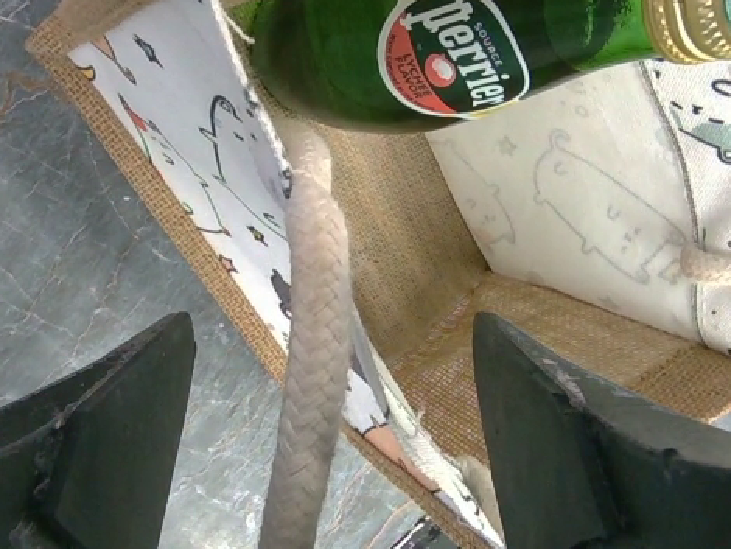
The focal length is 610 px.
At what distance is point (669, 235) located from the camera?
0.221 metres

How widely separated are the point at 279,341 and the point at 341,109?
0.399 ft

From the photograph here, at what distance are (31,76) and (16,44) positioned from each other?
0.47 inches

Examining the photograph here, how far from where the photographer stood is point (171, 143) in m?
0.193

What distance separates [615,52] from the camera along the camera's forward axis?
0.133 metres

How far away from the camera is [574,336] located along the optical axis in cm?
25.5

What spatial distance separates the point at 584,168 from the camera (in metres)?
0.235

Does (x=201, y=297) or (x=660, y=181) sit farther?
(x=201, y=297)

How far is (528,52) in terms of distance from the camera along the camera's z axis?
14.2 centimetres

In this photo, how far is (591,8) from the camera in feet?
0.427

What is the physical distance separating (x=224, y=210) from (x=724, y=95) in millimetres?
159

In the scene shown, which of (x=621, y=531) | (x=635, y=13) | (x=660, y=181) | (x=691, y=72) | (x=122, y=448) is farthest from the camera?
(x=660, y=181)

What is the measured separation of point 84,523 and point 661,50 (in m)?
0.129

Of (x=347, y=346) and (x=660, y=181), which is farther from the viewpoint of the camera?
(x=660, y=181)

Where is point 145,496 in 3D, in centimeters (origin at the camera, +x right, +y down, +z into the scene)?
(-4.0, 4.0, 11.0)

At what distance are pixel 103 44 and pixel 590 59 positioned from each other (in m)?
0.133

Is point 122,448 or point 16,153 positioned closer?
point 122,448

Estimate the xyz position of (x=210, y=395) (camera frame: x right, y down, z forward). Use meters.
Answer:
(-0.071, 0.055, 0.277)

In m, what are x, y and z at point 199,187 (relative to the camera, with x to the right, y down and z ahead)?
(-0.059, -0.031, 0.212)

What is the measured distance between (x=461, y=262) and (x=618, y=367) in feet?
0.381

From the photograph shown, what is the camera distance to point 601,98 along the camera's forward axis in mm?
205

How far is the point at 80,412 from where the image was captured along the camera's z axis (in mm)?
85

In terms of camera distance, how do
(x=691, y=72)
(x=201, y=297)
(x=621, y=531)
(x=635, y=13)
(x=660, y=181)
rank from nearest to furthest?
1. (x=621, y=531)
2. (x=635, y=13)
3. (x=691, y=72)
4. (x=660, y=181)
5. (x=201, y=297)
